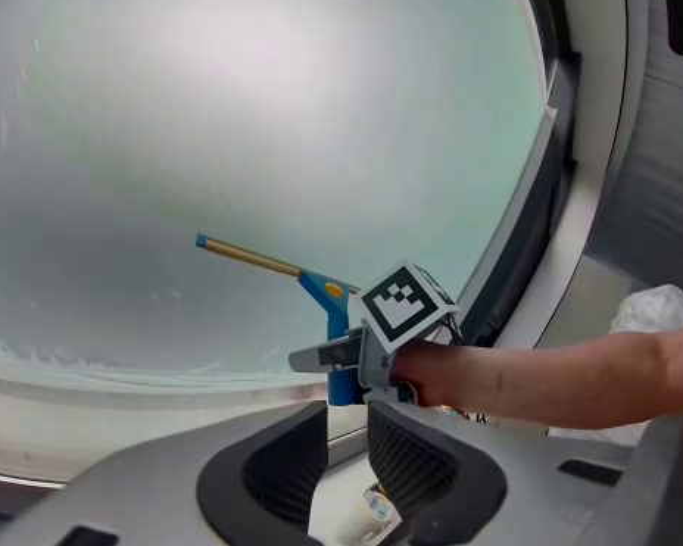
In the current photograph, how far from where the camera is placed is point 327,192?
0.28 meters

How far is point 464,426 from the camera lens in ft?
0.22

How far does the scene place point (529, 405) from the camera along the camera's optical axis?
0.15 meters

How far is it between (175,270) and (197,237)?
43 millimetres

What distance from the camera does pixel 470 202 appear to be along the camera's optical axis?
0.51 metres

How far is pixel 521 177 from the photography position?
0.68 m

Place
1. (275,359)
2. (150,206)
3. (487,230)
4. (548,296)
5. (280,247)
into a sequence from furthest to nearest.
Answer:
(548,296)
(487,230)
(275,359)
(280,247)
(150,206)

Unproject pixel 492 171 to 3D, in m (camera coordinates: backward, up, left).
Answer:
(-0.521, 0.287, -0.409)

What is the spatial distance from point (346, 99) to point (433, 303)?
0.828 ft

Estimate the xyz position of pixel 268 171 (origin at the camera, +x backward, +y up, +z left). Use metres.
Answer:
(-0.225, 0.110, 0.077)

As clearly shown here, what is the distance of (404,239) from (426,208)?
7.7 centimetres

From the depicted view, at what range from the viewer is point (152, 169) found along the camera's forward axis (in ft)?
0.52

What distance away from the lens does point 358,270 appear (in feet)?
1.22

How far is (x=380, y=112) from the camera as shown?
268mm

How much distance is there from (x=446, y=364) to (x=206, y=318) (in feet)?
0.91

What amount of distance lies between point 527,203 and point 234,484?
3.281ft

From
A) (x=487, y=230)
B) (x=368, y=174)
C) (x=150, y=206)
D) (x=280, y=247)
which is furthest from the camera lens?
(x=487, y=230)

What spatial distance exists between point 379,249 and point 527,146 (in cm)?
79.6

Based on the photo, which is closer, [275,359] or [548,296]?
[275,359]

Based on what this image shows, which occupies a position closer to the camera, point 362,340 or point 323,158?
point 362,340

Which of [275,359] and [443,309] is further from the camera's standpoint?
[275,359]

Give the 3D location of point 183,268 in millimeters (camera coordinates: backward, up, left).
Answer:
(-209, 8, 168)

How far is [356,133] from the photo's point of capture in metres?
0.26
